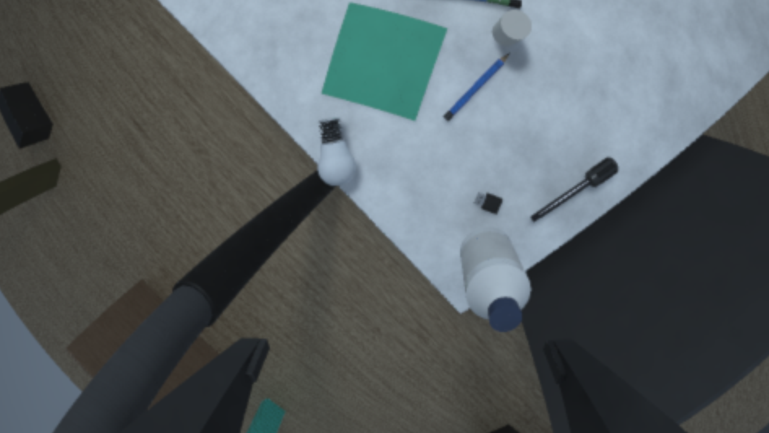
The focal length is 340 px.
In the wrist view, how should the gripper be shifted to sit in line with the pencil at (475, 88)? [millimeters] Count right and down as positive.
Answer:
[70, -67]
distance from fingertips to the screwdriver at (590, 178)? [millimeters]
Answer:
333
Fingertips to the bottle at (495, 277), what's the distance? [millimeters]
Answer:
219
